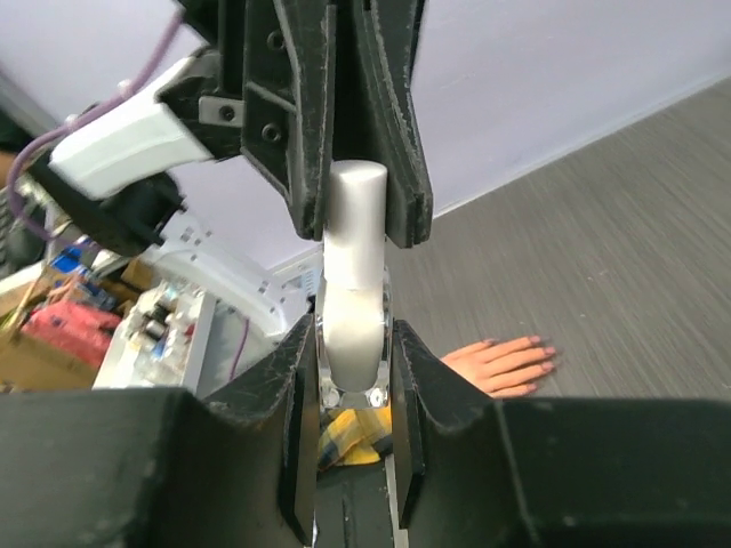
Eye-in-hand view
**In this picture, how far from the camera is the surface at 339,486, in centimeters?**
55.7 cm

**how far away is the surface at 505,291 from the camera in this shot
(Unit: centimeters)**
61.6 cm

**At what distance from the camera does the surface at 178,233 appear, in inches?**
19.4 in

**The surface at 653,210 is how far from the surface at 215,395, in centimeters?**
64.4 cm

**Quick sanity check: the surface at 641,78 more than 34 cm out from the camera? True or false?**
true

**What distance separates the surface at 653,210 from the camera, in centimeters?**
57.5 cm

